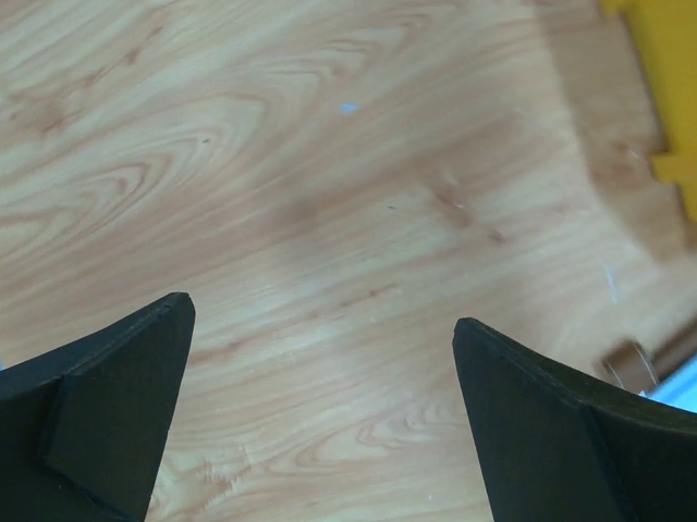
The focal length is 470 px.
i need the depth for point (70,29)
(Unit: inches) 11.0 inches.
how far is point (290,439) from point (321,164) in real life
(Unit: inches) 6.7 inches.
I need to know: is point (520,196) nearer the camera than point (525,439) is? No.
